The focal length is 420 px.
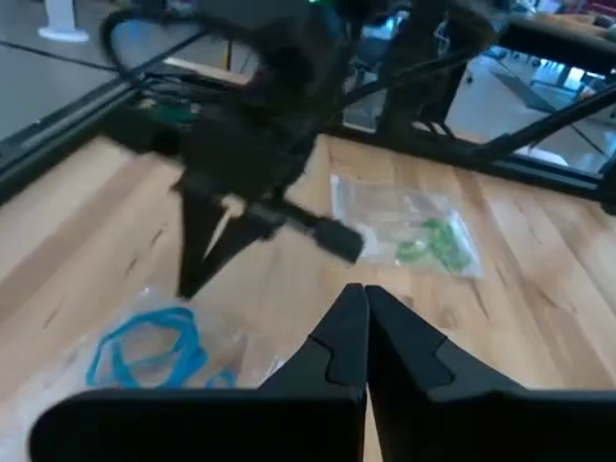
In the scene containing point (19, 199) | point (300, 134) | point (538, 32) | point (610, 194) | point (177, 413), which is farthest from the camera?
point (538, 32)

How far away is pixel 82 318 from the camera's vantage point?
283 mm

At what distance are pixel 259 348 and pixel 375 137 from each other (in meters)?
0.418

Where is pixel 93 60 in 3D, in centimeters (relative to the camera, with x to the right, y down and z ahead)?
(-132.2, -104.8, 262.0)

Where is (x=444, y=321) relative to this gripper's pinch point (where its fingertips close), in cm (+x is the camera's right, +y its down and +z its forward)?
(10.2, 5.7, 24.0)

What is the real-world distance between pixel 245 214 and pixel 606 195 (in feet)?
2.075

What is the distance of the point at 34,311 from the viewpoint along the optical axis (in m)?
0.280

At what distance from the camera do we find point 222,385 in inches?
10.27

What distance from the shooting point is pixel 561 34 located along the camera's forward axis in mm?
831

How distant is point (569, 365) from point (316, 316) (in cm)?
21.8

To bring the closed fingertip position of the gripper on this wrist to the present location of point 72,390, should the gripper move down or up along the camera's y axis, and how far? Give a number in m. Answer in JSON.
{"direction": "down", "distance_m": 0.071}

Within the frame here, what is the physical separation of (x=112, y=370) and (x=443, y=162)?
531mm

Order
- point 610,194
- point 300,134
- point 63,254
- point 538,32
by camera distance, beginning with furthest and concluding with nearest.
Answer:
point 538,32, point 610,194, point 63,254, point 300,134

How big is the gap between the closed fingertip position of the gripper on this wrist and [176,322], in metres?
0.217

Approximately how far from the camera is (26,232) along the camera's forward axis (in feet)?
1.107

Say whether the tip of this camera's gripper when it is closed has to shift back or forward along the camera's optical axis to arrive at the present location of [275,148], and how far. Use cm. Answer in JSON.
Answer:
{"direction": "forward", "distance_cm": 12.3}

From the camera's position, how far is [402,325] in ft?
0.261

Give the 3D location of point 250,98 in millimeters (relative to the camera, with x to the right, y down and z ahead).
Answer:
(-31, -73, 230)

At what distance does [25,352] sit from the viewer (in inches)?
10.05

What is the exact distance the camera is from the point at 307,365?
0.064 m

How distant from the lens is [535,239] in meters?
0.500

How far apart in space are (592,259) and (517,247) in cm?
10.4

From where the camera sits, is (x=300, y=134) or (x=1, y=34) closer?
(x=300, y=134)

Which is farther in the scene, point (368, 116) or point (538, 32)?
point (538, 32)

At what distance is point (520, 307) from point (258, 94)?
0.315m

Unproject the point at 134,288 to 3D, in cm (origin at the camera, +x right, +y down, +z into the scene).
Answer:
(-12.8, 4.2, 31.3)
